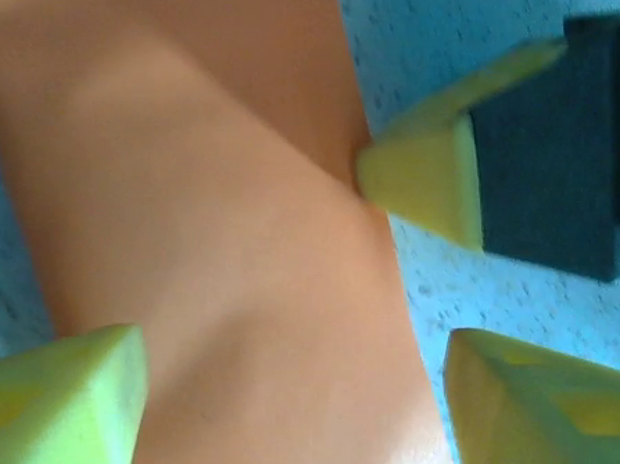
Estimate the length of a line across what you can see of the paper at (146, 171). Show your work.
Real span ≈ 9.8 cm
Endpoints: (14, 203), (362, 120)
Apparent span = √((362 − 14)² + (203 − 120)²) = 358 px
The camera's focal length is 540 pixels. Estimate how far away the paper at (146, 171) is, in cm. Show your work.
Distance from the camera = focal length × real span / apparent span = 540 × 9.8 / 358 = 14.8 cm
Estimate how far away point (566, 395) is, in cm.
6.9
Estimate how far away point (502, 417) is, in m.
0.070
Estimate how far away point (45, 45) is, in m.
0.121
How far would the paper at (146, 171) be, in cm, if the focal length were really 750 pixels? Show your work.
Distance from the camera = focal length × real span / apparent span = 750 × 9.8 / 358 = 20.5 cm
